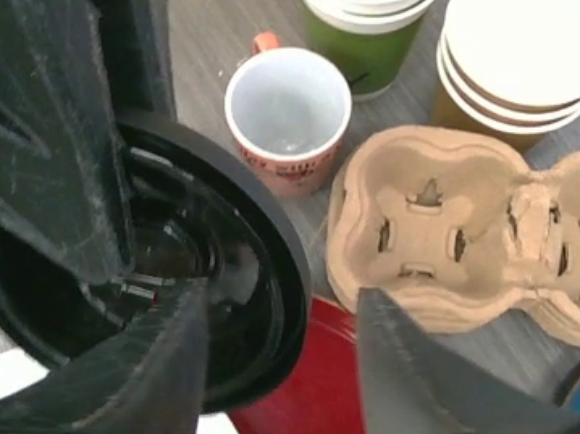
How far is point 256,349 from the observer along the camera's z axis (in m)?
0.153

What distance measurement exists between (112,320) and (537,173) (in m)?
0.251

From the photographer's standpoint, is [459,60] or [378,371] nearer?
[378,371]

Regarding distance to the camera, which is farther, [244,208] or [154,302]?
[154,302]

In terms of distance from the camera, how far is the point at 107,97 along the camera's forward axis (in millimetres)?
121

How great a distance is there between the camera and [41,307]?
172mm

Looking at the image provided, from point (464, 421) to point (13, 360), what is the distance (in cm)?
32.3

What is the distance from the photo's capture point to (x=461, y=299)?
317mm

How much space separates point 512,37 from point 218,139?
0.200m

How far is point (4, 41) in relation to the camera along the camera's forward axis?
104 millimetres

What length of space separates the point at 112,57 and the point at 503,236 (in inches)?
9.83

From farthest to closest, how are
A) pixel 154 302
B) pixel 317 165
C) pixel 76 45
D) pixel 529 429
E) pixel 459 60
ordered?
pixel 317 165
pixel 459 60
pixel 154 302
pixel 76 45
pixel 529 429

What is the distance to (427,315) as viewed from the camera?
1.048ft

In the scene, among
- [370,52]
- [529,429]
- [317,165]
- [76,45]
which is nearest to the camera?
[529,429]

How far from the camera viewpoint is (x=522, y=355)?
381mm

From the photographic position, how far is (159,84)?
0.139m

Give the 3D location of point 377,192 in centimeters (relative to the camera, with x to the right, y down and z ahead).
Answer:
(5.0, -1.4, 36.4)

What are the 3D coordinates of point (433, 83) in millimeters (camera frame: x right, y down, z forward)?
(100, -93, 443)

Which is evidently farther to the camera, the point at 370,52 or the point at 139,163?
the point at 370,52

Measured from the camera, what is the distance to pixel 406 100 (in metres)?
0.439

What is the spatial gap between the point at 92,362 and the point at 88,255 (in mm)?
44

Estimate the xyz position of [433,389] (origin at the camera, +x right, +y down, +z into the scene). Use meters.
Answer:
(0.019, 0.023, 0.084)

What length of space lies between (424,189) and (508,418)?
30.1 cm
